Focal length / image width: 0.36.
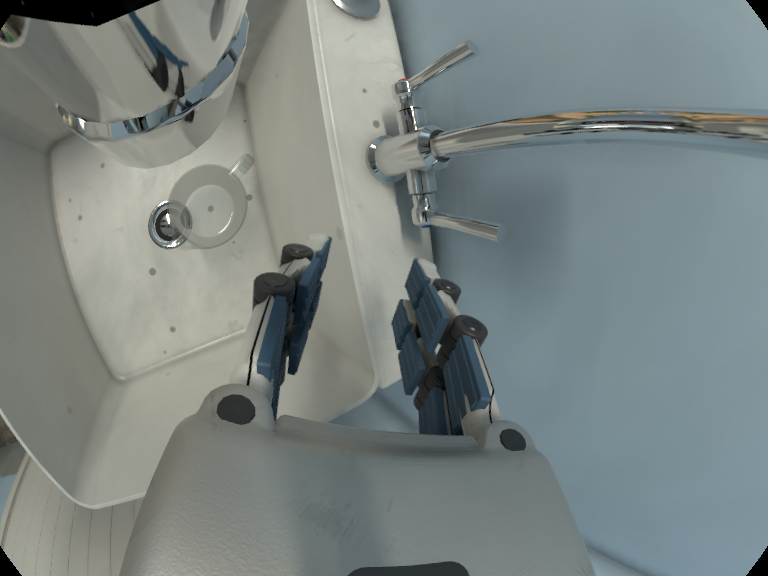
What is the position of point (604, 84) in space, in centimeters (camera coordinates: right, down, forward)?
(16.3, -15.0, 12.0)

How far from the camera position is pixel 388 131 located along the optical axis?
10.79 inches

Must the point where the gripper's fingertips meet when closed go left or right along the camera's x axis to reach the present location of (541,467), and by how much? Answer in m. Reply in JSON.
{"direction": "right", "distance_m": 0.047}

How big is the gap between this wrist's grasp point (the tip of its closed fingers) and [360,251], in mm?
148

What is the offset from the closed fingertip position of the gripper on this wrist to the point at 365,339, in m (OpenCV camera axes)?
(-0.011, 0.054, 0.174)

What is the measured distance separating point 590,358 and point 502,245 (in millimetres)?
145

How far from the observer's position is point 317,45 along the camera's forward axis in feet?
0.666

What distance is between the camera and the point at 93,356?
309 millimetres

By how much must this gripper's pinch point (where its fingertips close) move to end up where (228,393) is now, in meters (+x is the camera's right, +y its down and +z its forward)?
(-0.020, 0.015, -0.101)

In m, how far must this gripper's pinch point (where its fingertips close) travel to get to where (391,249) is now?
0.170

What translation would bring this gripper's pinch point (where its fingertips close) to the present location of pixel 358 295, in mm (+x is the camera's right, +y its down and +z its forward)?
(-16, 2, 150)

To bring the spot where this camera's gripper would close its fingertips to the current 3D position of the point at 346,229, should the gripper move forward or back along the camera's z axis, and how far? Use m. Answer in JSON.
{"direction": "forward", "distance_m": 0.126}

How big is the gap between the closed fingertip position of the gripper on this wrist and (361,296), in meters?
0.153

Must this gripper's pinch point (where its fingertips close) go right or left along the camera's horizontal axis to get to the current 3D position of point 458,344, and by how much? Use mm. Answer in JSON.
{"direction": "right", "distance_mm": 38}

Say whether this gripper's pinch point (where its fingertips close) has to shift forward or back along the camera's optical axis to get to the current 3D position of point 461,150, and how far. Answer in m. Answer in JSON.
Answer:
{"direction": "forward", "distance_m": 0.043}

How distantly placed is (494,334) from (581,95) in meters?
0.266

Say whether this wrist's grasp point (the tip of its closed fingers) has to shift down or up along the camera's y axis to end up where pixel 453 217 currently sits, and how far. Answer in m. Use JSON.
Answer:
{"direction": "up", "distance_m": 0.067}

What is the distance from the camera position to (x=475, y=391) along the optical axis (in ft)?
0.242

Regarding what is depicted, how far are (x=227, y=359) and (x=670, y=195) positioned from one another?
615 mm

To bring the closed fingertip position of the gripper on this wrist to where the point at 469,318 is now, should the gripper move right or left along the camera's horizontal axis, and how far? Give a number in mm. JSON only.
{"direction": "right", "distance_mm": 45}
